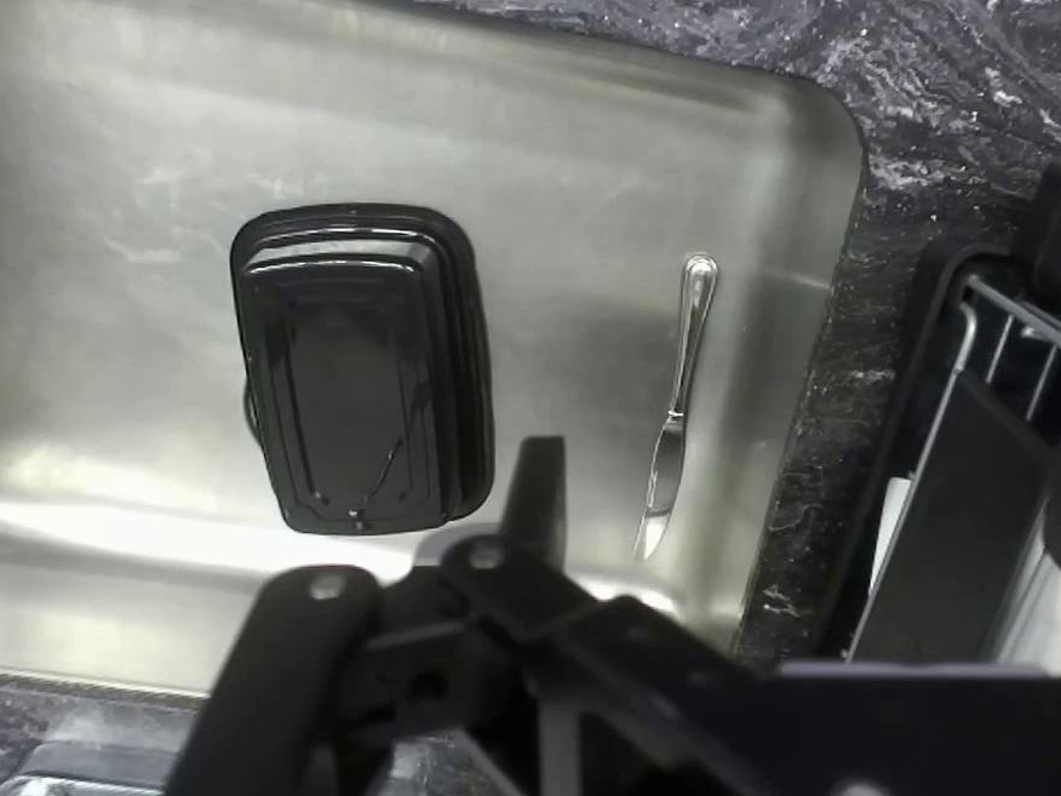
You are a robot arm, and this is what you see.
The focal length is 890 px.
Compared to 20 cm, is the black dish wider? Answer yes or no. No.
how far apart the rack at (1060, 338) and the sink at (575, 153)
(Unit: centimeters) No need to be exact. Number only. 32
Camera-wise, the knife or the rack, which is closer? rack
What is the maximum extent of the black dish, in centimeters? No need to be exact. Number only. 22
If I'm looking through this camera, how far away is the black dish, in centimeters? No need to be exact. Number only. 55
